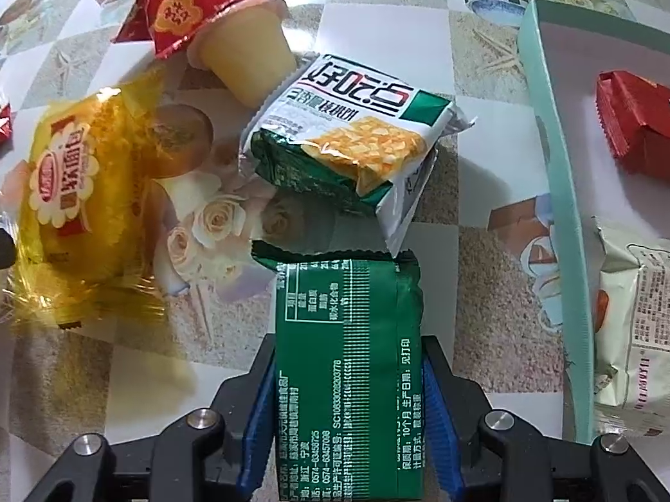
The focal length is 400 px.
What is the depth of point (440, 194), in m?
0.150
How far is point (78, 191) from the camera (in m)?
0.116
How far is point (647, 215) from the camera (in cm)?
13.9
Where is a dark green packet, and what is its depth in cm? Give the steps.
Pixel: (347, 311)
Endpoints: (277, 373), (421, 367)
Apparent size = √((421 − 277)² + (373 − 367)²) = 144 px
Real size ≈ 3.7 cm
Depth = focal length × real size ÷ apparent size = 400 × 3.7 ÷ 144 = 10.3 cm
